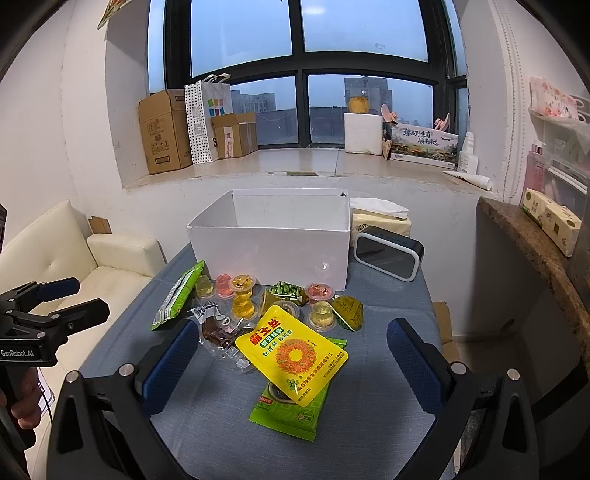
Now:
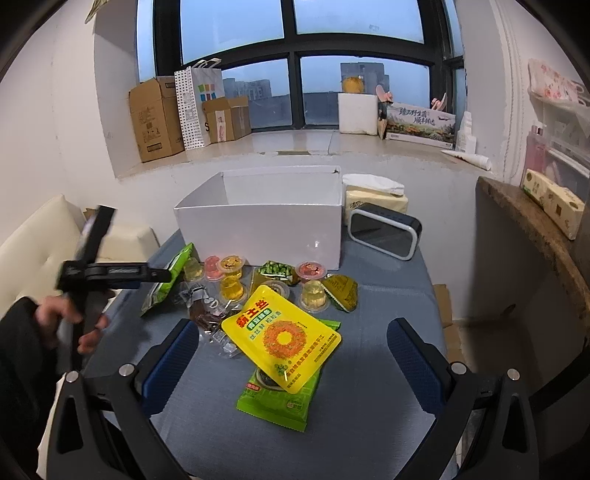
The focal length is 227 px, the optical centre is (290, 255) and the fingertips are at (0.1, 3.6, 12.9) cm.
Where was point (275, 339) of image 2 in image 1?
[287, 356]
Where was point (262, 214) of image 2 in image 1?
[274, 237]
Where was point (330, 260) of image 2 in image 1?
[337, 282]
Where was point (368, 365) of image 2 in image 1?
[372, 380]
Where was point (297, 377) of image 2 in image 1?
[308, 391]
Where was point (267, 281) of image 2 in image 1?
[278, 301]
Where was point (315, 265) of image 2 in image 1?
[323, 286]
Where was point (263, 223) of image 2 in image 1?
[275, 246]
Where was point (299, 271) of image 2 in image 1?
[308, 292]
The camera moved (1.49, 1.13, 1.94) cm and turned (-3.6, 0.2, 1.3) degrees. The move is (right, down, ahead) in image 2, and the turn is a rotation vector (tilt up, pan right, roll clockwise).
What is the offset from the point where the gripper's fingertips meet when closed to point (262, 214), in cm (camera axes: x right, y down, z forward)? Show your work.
In image 1: (274, 237)
Lens distortion: small
Corrected for the turn = (274, 237) rotated by (3.6, -0.2, -1.3) degrees = (273, 223)
Shift in x = 273 - 262 = 11 px
Pixels from centre = 273 - 290 = -17 px
Depth = (focal length * move right - pixels from centre * move ahead) / shift = (227 * 1.49 - (-17) * 1.94) / 11 = (338.23 - (-32.98)) / 11 = 371.21 / 11 = 33.7 cm
Right of the camera = (x - centre x) * depth / focal length = (262 - 290) * 33.7 / 227 = -4.2 cm
Down from the camera = (y - centre y) * depth / focal length = (214 - 255) * 33.7 / 227 = -6.1 cm
From the fingertips = (right, down, depth) - fingertips = (-4.2, -6.1, 33.7) - (0.1, 3.6, 12.9) = (-4.3, -9.7, 20.8) cm
Between the fingers? no
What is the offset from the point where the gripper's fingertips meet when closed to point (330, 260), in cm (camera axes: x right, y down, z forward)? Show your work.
In image 1: (337, 282)
Lens distortion: small
Corrected for the turn = (337, 282) rotated by (3.6, -0.2, -1.3) degrees = (336, 267)
Shift in y = 267 - 260 = 7 px, too small to triangulate
Estimated depth ≈ 36.3 cm
Right of the camera = (x - centre x) * depth / focal length = (330 - 290) * 36.3 / 227 = 6.4 cm
Down from the camera = (y - centre y) * depth / focal length = (260 - 255) * 36.3 / 227 = 0.8 cm
From the fingertips = (right, down, depth) - fingertips = (6.4, 0.8, 36.3) - (0.1, 3.6, 12.9) = (6.3, -2.8, 23.4) cm
Between the fingers? no
